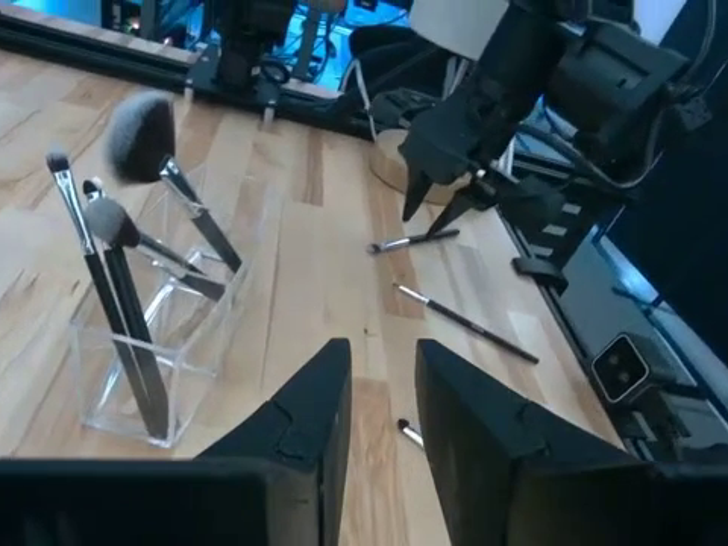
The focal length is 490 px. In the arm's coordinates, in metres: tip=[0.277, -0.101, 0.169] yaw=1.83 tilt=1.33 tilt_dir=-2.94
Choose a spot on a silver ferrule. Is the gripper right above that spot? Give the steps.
Silver ferrule: at (62, 176)
Going straight down, the gripper lands: below the image
Gap right in the image ~ -0.136 m
Gap up in the image ~ 0.139 m
Image right, in the arm's axes = (cos(yaw), sin(yaw)) = (cos(1.83), sin(1.83)) = (-0.256, 0.967)
Image up, in the arm's axes = (-sin(yaw), cos(yaw)) = (-0.967, -0.256)
Move = gap right * image right + gap up * image up = -0.136 * (-0.256, 0.967) + 0.139 * (-0.967, -0.256) = (-0.100, -0.167) m
Goal = tip + move = (0.277, -0.101) + (-0.100, -0.167) = (0.177, -0.268) m
Length of the move = sqrt((-0.100)**2 + (-0.167)**2) = 0.195 m
Lined up (within 0.02 m)? 0.195 >= 0.02, so no
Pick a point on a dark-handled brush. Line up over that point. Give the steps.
Dark-handled brush: at (141, 143)
Going straight down, the gripper lands: below the image
Gap right in the image ~ -0.121 m
Gap up in the image ~ 0.204 m
Image right, in the arm's axes = (cos(yaw), sin(yaw)) = (cos(1.83), sin(1.83)) = (-0.256, 0.967)
Image up, in the arm's axes = (-sin(yaw), cos(yaw)) = (-0.967, -0.256)
Move = gap right * image right + gap up * image up = -0.121 * (-0.256, 0.967) + 0.204 * (-0.967, -0.256) = (-0.166, -0.169) m
Goal = tip + move = (0.277, -0.101) + (-0.166, -0.169) = (0.111, -0.270) m
Length of the move = sqrt((-0.166)**2 + (-0.169)**2) = 0.237 m
Lined up already (within 0.02 m)? 0.237 >= 0.02, so no
